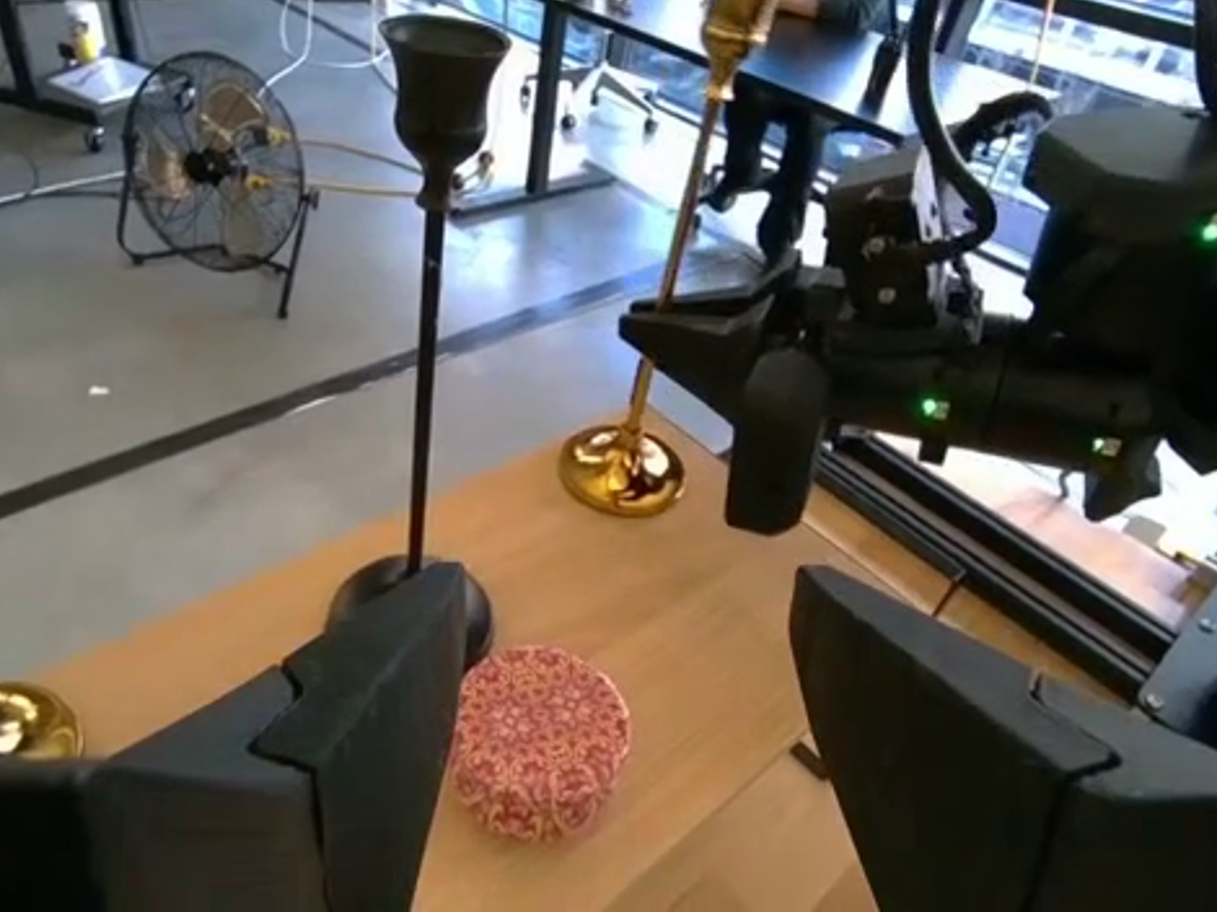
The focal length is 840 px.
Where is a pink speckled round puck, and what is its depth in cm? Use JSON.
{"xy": [545, 734], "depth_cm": 27.5}
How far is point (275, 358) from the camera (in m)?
2.093
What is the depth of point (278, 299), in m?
2.299
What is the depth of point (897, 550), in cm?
63.8
